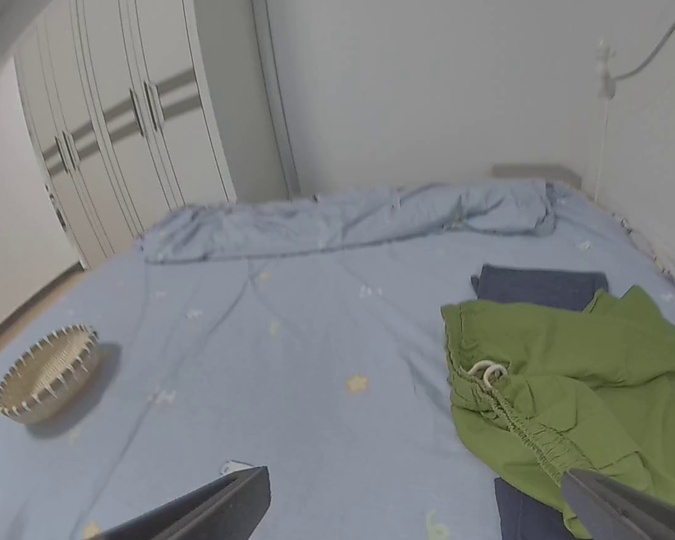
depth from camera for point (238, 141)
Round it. 154 centimetres.
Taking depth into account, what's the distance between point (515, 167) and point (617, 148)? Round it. 76 centimetres.
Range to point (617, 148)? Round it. 75 centimetres.
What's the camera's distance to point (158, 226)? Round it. 129 centimetres.
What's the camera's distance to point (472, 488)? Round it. 26 centimetres.
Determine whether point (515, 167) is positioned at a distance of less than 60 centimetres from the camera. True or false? False.
